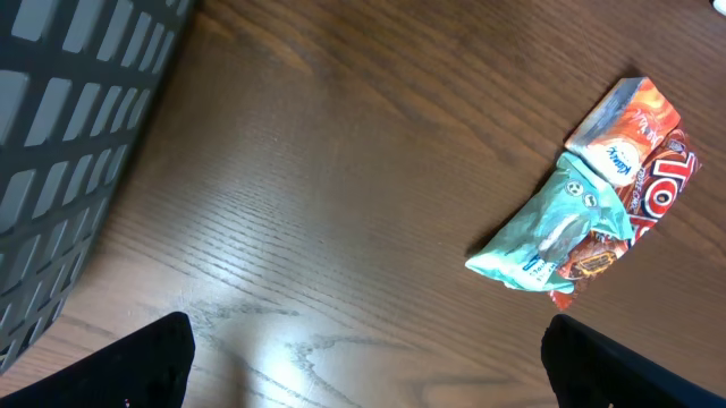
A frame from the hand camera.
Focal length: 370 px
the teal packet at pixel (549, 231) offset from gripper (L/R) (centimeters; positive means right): +14.3
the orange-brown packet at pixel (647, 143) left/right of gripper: right
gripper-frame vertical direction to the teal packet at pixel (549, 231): down
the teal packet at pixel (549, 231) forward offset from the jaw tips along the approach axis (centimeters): 17.5
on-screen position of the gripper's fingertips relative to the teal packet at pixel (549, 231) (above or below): below
